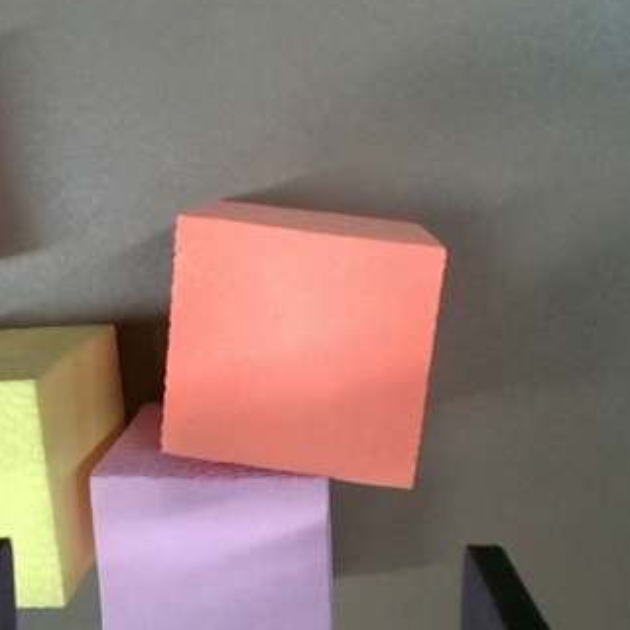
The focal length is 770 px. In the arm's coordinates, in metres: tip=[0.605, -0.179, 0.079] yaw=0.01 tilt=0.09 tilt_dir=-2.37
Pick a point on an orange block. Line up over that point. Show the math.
Orange block: at (302, 341)
Where the gripper would land: (253, 529)
Error right in the picture ≈ 0.012 m
Error up in the picture ≈ 0.048 m
Picture right, in the arm's axes = (cos(yaw), sin(yaw)) = (cos(0.01), sin(0.01)) = (1.000, 0.010)
Picture up, in the arm's axes = (-sin(yaw), cos(yaw)) = (-0.010, 1.000)
Move = error right × picture right + error up × picture up = 0.012 × (1.000, 0.010) + 0.048 × (-0.010, 1.000) = (0.012, 0.048) m
New position = tip + move = (0.605, -0.179) + (0.012, 0.048) = (0.617, -0.131) m
Distance to move = √(0.012² + 0.048²) = 0.049 m
Lined up before moving (within 0.02 m)? 0.049 ≥ 0.02, so no
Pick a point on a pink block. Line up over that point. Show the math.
Pink block: at (213, 552)
Where the gripper would land: (253, 529)
Error right in the picture ≈ -0.010 m
Error up in the picture ≈ -0.007 m
Picture right, in the arm's axes = (cos(yaw), sin(yaw)) = (cos(0.01), sin(0.01)) = (1.000, 0.010)
Picture up, in the arm's axes = (-sin(yaw), cos(yaw)) = (-0.010, 1.000)
Move = error right × picture right + error up × picture up = -0.010 × (1.000, 0.010) + (-0.007) × (-0.010, 1.000) = (-0.010, -0.007) m
New position = tip + move = (0.605, -0.179) + (-0.010, -0.007) = (0.595, -0.186) m
Distance to move = √((-0.010)² + (-0.007)²) = 0.012 m
Lined up before moving (within 0.02 m)? 0.012 < 0.02, so yes
